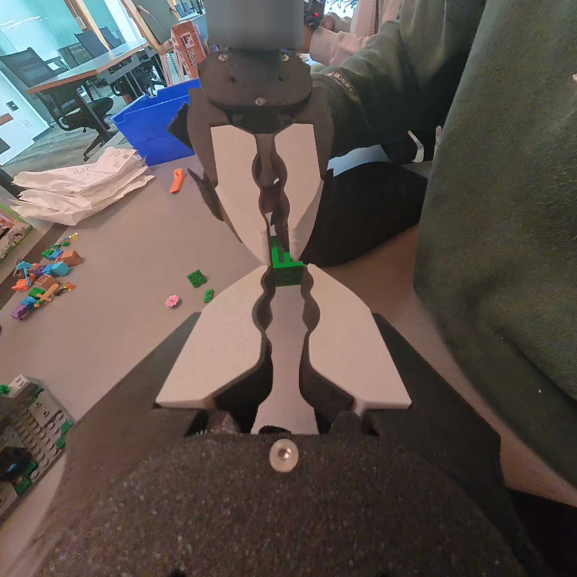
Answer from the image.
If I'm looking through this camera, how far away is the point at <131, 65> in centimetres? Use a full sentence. The depth of the point at <131, 65> is 272.5 centimetres.
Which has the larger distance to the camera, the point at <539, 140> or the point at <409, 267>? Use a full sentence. Of the point at <539, 140> and the point at <409, 267>, the one sitting further away is the point at <409, 267>.
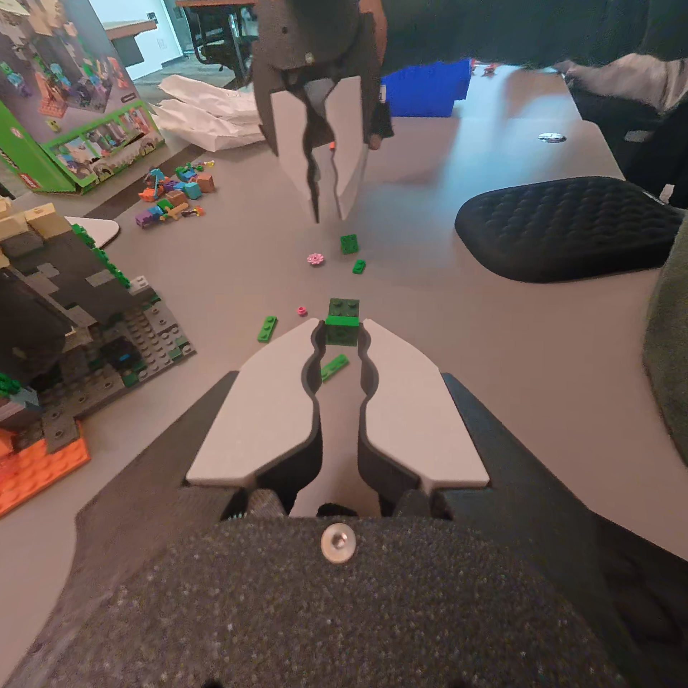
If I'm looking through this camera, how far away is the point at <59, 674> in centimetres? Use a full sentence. The depth of the point at <59, 674> is 3.6 centimetres.
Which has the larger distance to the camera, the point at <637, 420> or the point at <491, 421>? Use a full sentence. Of the point at <637, 420> and the point at <491, 421>, the one sitting further away is the point at <637, 420>.
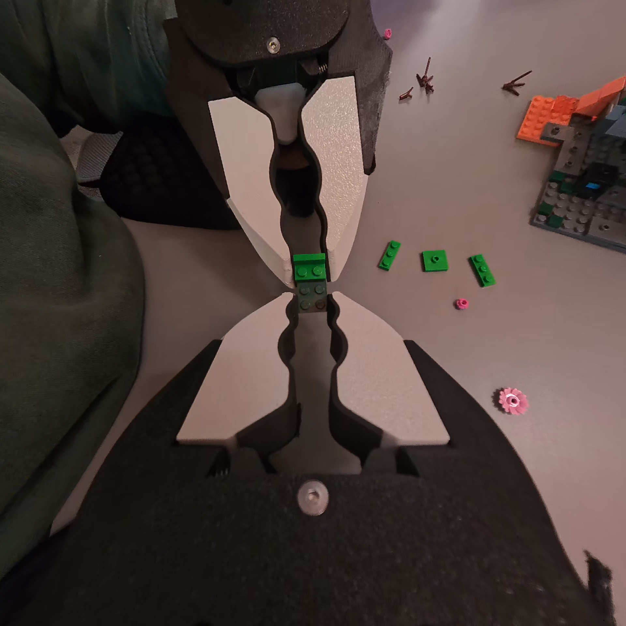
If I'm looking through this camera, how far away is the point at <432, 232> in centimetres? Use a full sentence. The depth of the point at <432, 232> is 20.2 centimetres.
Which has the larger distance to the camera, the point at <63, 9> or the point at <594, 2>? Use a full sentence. Of the point at <63, 9> and the point at <594, 2>, the one sitting further away is the point at <594, 2>.
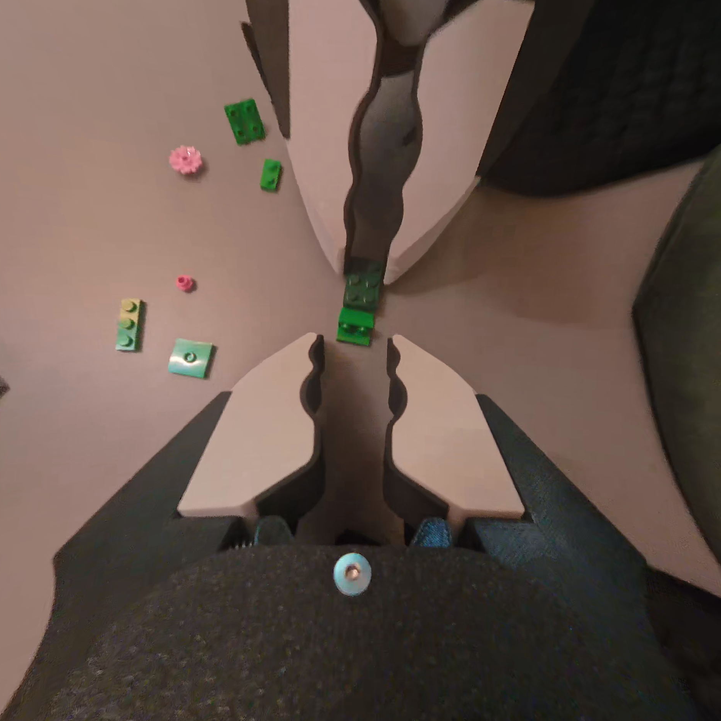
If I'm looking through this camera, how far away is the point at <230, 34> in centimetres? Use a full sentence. The depth of the point at <230, 34> is 17.6 centimetres.
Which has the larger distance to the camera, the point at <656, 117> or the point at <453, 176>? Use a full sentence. Of the point at <656, 117> and the point at <453, 176>, the one sitting further away is the point at <656, 117>.
